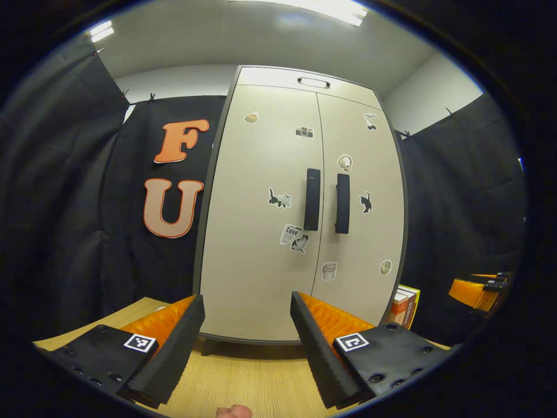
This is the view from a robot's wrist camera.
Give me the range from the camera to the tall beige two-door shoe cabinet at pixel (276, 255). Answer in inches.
15.0 in from the camera.
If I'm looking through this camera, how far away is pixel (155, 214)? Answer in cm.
Estimated at 75.6 cm.
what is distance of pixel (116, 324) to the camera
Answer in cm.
It's roughly 33.9 cm from the lens.
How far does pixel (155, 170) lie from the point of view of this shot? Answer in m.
Its depth is about 0.774 m.
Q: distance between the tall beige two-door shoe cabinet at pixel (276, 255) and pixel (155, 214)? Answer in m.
Roughly 0.703 m.
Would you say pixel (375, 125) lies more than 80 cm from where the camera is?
No.
